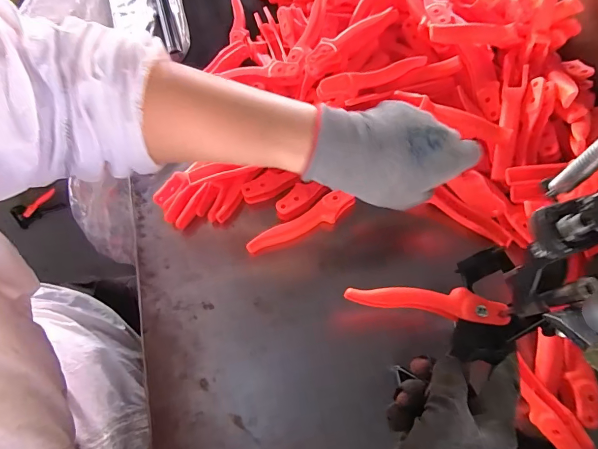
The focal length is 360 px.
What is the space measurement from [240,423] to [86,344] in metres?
0.164

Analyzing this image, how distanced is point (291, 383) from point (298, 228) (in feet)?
0.494

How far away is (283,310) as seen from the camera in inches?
14.28

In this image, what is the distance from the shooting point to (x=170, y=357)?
0.342m

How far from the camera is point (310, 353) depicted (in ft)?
1.121

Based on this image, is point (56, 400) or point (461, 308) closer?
point (56, 400)

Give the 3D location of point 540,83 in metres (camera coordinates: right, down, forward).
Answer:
(0.249, -0.145, 0.370)

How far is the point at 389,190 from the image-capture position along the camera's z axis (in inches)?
10.69

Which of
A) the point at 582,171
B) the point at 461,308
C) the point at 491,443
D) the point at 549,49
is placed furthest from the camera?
the point at 549,49

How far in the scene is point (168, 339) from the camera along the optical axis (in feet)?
1.150

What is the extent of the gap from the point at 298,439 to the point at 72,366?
208mm

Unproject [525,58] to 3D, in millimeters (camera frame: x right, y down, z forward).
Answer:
(254, -186, 402)

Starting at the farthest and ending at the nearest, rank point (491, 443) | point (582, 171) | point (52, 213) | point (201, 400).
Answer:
point (52, 213) > point (201, 400) > point (491, 443) > point (582, 171)

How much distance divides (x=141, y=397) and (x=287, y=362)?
0.507ft

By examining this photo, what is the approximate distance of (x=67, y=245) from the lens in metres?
1.315

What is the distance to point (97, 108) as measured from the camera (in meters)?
0.234

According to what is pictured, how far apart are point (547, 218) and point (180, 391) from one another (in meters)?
0.319

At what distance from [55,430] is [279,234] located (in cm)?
23.4

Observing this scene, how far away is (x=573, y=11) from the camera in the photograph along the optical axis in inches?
14.95

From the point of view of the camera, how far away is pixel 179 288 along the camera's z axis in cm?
36.9

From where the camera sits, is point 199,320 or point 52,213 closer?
point 199,320

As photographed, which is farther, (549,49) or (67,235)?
(67,235)

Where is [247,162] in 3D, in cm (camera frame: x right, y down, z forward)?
(-3.9, -4.7, 27.4)
